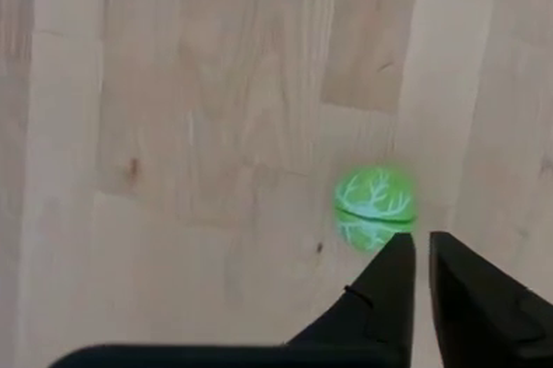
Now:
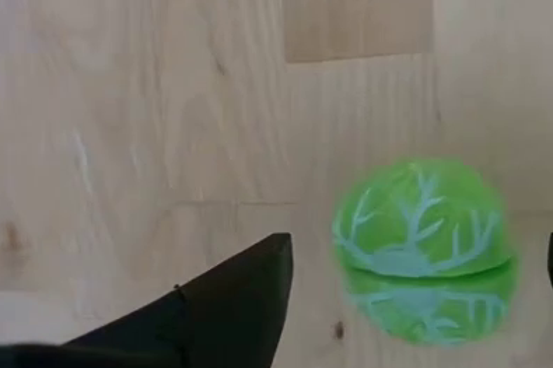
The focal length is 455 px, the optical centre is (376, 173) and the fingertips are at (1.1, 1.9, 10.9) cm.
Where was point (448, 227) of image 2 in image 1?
[389, 198]
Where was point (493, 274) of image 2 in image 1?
[405, 222]
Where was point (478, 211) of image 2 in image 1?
[403, 193]
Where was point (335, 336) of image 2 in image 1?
[316, 251]
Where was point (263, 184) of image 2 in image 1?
[295, 163]
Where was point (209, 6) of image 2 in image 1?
[285, 63]
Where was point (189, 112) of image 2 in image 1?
[260, 117]
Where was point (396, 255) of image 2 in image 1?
[364, 206]
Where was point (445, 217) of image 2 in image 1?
[388, 193]
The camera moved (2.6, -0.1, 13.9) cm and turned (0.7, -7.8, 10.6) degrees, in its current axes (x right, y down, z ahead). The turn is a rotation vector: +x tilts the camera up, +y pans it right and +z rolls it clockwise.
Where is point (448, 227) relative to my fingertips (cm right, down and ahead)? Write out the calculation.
Same point in image 1: (389, 198)
Lens distortion: small
Without the rotation = (389, 198) rotated by (-0.7, 7.8, -10.6) degrees = (456, 195)
Disparity in y = 195 − 227 = -32 px
Pixels from centre = 195 − 173 = 22 px
Depth = (focal length × move down − pixels from centre × move ahead) / disparity = (455 × (-0.1) − 22 × 13.9) / (-32) = (-45.5 − 305.8) / (-32) = -351.3 / (-32) = 11.0 cm
Right of the camera = (x − centre x) × depth / focal length = (448 − 376) × 11.0 / 455 = 1.7 cm
Down from the camera = (y − centre y) × depth / focal length = (227 − 173) × 11.0 / 455 = 1.3 cm
Offset = (right, down, depth) − fingertips = (1.7, 1.3, 11.0) − (1.1, 1.9, 10.9) = (0.6, -0.6, 0.1) cm
Between the fingers? yes
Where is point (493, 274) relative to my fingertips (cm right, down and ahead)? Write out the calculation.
Same point in image 1: (405, 222)
Lens distortion: small
Without the rotation = (405, 222) rotated by (-0.7, 7.8, -10.6) degrees = (477, 217)
Disparity in y = 217 − 274 = -57 px
Pixels from centre = 217 − 173 = 44 px
Depth = (focal length × move down − pixels from centre × move ahead) / disparity = (455 × (-0.1) − 44 × 13.9) / (-57) = (-45.5 − 611.6) / (-57) = -657.1 / (-57) = 11.5 cm
Right of the camera = (x − centre x) × depth / focal length = (493 − 376) × 11.5 / 455 = 3.0 cm
Down from the camera = (y − centre y) × depth / focal length = (274 − 173) × 11.5 / 455 = 2.6 cm
Offset = (right, down, depth) − fingertips = (3.0, 2.6, 11.5) − (1.1, 1.9, 10.9) = (1.9, 0.7, 0.6) cm
Between the fingers? yes
